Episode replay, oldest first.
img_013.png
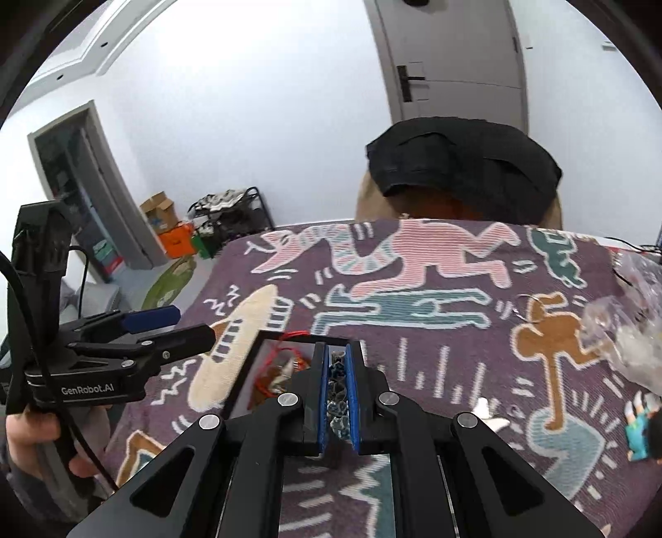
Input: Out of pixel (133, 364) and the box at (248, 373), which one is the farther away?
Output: the box at (248, 373)
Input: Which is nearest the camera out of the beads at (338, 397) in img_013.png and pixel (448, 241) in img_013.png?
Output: the beads at (338, 397) in img_013.png
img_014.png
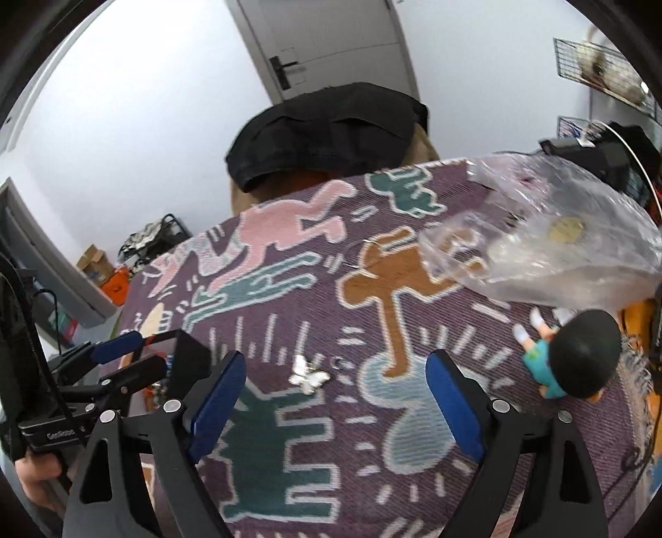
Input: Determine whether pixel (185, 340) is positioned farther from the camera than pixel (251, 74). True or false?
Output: false
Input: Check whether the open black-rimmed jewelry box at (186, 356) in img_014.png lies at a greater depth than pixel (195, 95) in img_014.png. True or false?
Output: false
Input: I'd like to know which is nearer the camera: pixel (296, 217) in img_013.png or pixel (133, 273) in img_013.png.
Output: pixel (296, 217) in img_013.png
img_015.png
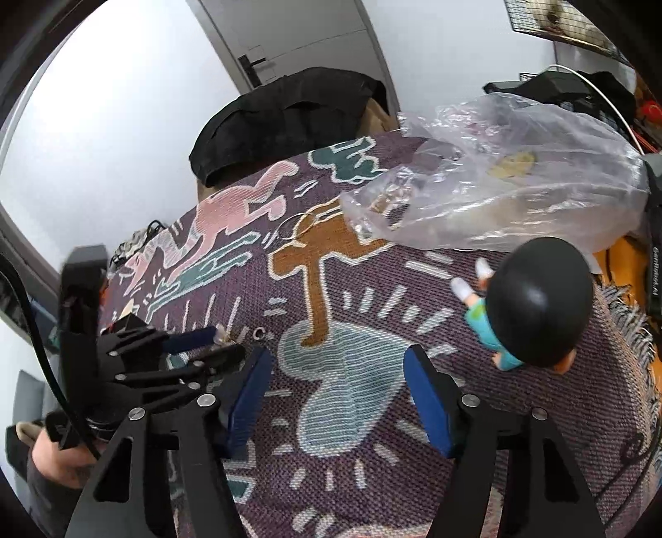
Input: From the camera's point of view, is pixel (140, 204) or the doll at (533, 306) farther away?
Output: pixel (140, 204)
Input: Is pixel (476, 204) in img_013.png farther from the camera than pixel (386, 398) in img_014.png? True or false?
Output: true
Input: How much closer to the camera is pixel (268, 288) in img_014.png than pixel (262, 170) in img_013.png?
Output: 1339 mm
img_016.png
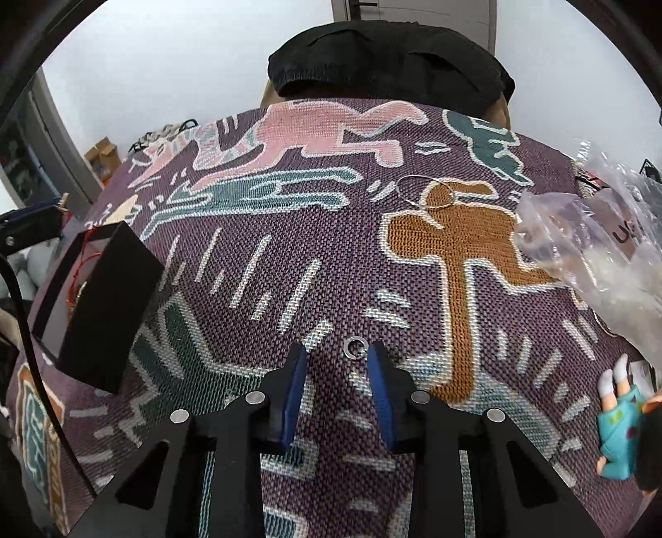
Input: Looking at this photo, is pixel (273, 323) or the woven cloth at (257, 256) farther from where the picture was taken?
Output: the woven cloth at (257, 256)
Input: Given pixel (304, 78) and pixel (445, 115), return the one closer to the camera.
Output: pixel (445, 115)
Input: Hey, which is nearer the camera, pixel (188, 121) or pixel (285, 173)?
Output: pixel (285, 173)
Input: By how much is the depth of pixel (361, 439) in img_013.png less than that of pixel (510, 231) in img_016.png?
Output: 99 mm
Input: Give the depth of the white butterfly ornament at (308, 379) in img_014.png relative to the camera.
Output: about 228 mm
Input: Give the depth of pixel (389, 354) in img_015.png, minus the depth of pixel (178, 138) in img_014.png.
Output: -1055 mm
